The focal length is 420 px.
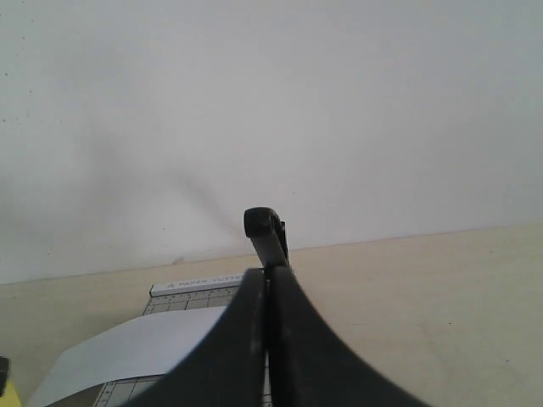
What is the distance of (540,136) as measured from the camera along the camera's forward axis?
606 mm

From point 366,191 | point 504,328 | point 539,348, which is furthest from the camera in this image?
point 366,191

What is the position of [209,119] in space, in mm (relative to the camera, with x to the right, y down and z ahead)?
(-90, -98, 624)

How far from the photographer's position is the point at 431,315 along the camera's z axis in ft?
1.58

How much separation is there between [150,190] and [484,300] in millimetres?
492

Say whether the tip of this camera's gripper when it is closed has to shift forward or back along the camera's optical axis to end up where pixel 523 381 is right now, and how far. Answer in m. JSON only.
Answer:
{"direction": "forward", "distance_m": 0.257}

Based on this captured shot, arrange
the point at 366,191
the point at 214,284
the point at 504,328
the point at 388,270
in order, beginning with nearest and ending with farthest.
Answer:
the point at 504,328, the point at 214,284, the point at 388,270, the point at 366,191

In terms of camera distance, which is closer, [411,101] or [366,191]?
[411,101]

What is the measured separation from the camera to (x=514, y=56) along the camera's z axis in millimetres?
570

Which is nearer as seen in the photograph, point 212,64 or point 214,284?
point 214,284

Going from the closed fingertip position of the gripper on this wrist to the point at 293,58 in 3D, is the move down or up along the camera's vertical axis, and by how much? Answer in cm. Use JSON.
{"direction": "up", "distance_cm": 21.1}

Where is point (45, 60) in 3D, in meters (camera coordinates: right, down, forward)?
(-0.324, -0.181, 0.610)

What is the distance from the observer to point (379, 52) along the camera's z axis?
1.898 feet

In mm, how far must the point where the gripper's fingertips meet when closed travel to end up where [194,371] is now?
53

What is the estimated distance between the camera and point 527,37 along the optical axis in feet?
1.84

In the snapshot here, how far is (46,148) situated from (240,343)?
0.68 meters

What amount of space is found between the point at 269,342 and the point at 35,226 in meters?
0.72

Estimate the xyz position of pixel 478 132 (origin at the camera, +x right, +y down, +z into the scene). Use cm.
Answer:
(30.0, -7.7, 60.9)

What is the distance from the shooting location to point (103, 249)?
0.71 metres

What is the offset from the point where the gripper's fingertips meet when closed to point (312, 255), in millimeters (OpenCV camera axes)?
(68, 79, 543)

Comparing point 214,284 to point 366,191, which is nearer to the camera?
point 214,284

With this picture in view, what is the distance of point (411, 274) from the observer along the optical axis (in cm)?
56.9

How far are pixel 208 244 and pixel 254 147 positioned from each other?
186mm

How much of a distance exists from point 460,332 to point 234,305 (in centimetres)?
43.4

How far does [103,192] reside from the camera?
67.5 cm

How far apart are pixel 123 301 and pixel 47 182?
0.23 meters

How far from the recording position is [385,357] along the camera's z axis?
43.2 cm
